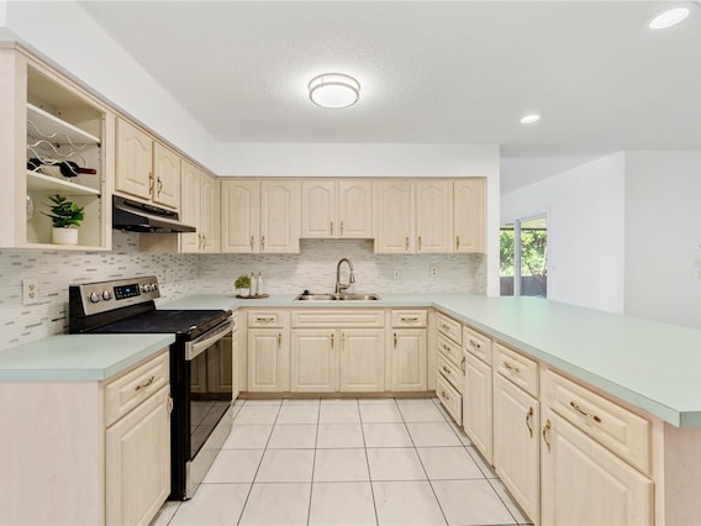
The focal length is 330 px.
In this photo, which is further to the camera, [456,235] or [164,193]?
[456,235]

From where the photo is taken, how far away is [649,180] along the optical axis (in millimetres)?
3651

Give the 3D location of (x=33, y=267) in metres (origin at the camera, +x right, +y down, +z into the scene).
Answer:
(-1.58, 0.02, 1.60)

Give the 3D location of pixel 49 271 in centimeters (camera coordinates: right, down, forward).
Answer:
(-159, 4, 170)

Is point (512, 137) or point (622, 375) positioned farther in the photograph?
point (512, 137)

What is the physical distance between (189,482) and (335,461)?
0.85 m

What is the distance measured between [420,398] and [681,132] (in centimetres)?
344

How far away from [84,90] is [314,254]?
7.76 feet

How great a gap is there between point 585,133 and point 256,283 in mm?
3434

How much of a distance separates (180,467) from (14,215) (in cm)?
142

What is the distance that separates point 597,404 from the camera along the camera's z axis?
115 cm

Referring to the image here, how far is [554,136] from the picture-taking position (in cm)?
315

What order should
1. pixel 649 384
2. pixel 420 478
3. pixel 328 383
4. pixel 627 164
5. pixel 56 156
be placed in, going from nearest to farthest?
pixel 649 384, pixel 56 156, pixel 420 478, pixel 328 383, pixel 627 164

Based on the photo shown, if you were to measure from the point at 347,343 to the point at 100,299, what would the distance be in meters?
1.91

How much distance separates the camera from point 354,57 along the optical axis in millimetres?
1847

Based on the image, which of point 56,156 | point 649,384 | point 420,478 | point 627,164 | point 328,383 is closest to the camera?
point 649,384

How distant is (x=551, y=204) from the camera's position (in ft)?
16.7

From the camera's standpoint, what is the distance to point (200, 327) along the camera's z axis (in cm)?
190

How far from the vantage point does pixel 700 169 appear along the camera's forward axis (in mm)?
3692

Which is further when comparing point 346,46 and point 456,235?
point 456,235

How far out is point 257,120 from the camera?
8.90ft

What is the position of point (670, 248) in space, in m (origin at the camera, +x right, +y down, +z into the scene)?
(3.47, -0.15, 3.66)

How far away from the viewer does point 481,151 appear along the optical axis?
3.37 m
